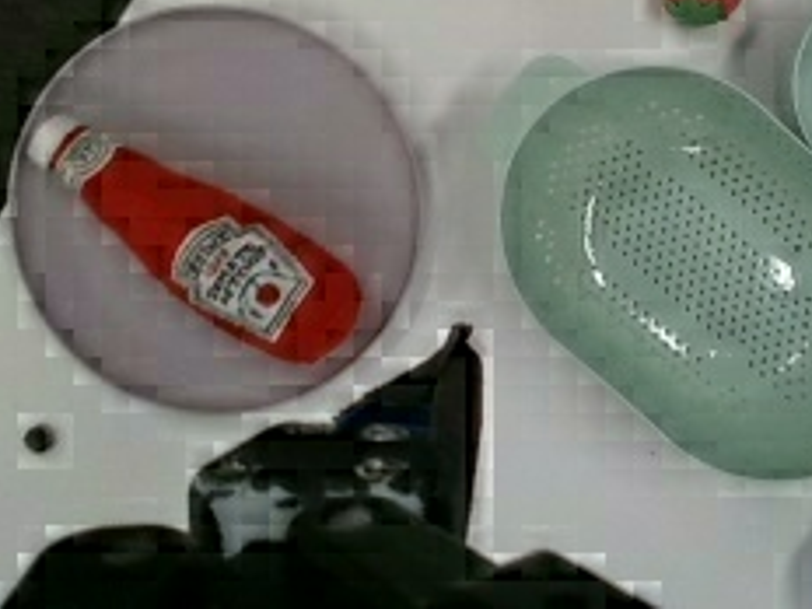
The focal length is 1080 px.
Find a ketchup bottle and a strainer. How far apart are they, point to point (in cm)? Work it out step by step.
Ketchup bottle: at (257, 278), depth ≈ 48.2 cm
Strainer: at (635, 243), depth ≈ 46.3 cm
Difference in the image plane ≈ 16.7 cm
Depth difference = 48.2 - 46.3 = 1.9 cm
Straight-line distance = √(difference in the image plane² + depth difference²) = √(16.7² + 1.9²) = 16.8 cm
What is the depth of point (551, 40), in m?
0.525
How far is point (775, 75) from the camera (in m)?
0.527
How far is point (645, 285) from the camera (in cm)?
46.3
